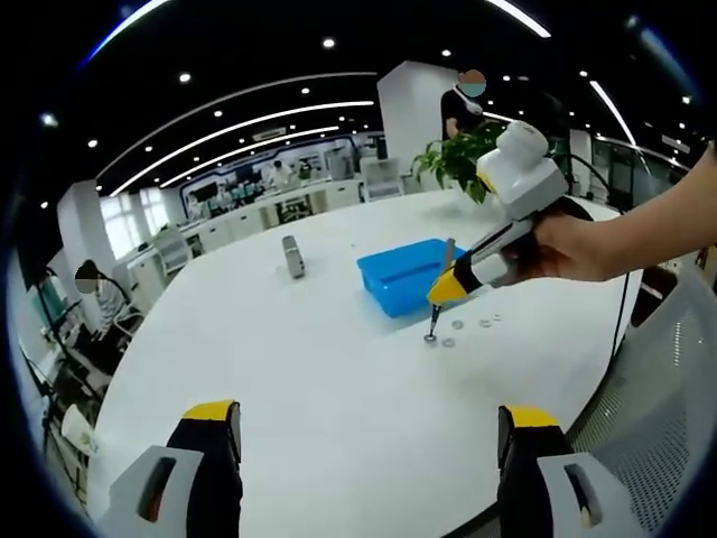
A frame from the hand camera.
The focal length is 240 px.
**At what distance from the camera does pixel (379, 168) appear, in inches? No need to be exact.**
105in

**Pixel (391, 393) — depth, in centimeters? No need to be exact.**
23cm

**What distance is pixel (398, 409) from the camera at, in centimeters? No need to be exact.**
21cm

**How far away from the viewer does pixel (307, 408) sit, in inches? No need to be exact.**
9in

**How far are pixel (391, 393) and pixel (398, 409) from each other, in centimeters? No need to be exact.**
2cm

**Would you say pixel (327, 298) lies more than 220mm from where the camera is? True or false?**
true

